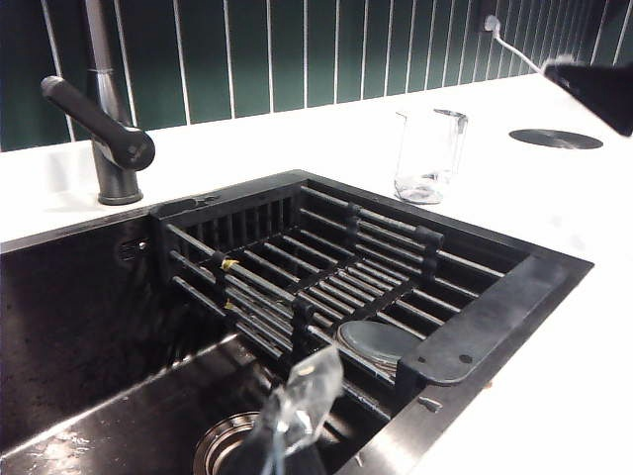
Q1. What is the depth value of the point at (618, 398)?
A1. 0.268 metres

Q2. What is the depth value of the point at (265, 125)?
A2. 0.726 metres

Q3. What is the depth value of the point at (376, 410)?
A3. 0.315 metres

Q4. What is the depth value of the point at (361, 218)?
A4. 0.539 metres

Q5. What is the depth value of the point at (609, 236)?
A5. 0.469 metres

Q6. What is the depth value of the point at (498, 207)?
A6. 0.540 metres

